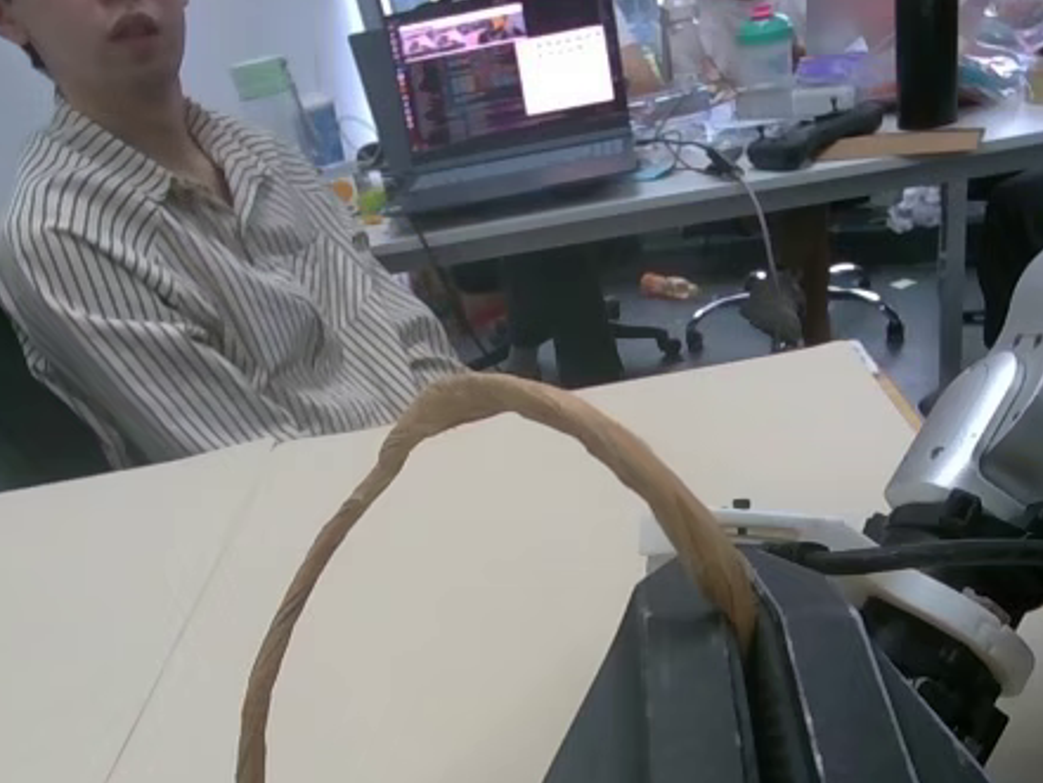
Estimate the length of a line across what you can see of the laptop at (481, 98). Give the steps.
Actual size: about 35.7 cm
Endpoints: (377, 120), (621, 71)
Apparent size = sqrt((621 - 377)^2 + (120 - 71)^2) = 249 px
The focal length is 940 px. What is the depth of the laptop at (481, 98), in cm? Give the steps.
Depth = focal length * actual size / apparent size = 940 * 35.7 / 249 = 134.8 cm
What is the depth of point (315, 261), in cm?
103.7
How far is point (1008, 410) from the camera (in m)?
0.29
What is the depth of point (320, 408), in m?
0.97
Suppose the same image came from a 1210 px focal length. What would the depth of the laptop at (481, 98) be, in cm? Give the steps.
Depth = focal length * actual size / apparent size = 1210 * 35.7 / 249 = 173.5 cm
